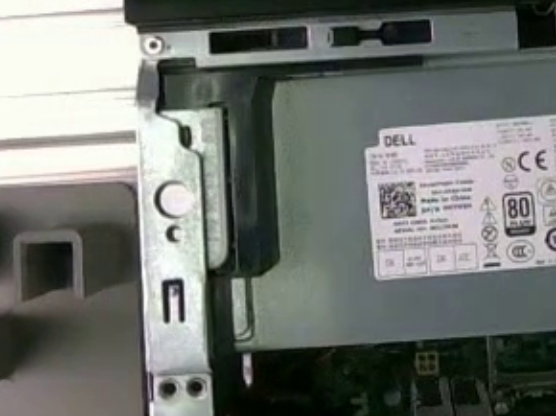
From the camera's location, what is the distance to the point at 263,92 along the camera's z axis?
21.2 cm

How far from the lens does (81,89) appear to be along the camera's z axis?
392mm

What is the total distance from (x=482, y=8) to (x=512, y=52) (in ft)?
0.049

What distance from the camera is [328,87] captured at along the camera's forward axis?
0.213 metres

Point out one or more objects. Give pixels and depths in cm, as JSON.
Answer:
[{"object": "grey power-supply box", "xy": [463, 202], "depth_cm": 21.1}, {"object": "grey fixture", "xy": [23, 355], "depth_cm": 39.9}]

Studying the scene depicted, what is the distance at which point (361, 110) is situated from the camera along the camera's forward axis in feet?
0.697

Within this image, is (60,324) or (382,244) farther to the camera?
(60,324)

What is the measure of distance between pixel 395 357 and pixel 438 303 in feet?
0.482

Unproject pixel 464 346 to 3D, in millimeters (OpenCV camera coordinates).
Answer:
(86, 63, 348)

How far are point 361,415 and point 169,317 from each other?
0.178 metres

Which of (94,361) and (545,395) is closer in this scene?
(545,395)

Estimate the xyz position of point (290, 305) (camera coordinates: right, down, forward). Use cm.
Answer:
(0.4, 2.7, 22.0)

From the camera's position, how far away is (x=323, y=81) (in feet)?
0.699

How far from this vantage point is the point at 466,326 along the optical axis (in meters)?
0.214

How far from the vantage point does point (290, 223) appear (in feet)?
0.717

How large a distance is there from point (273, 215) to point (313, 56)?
46mm

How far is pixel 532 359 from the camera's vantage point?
34.7cm
